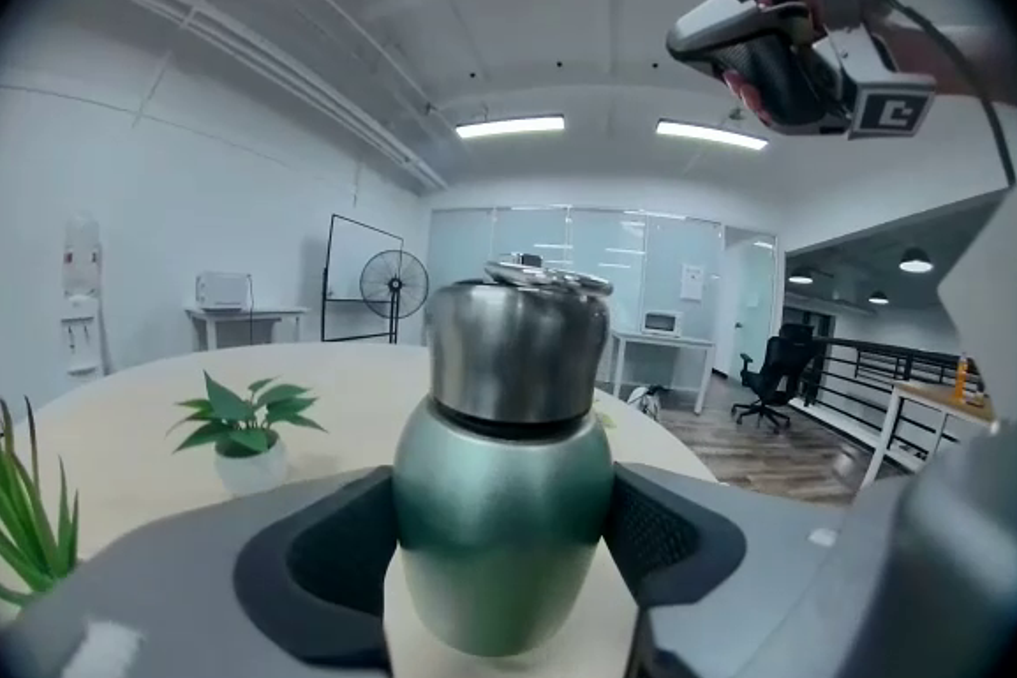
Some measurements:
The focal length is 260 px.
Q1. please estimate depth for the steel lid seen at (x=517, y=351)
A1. approximately 8.8 cm

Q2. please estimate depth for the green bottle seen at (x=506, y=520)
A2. approximately 8.6 cm

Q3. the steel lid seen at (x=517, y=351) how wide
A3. approximately 6.3 cm

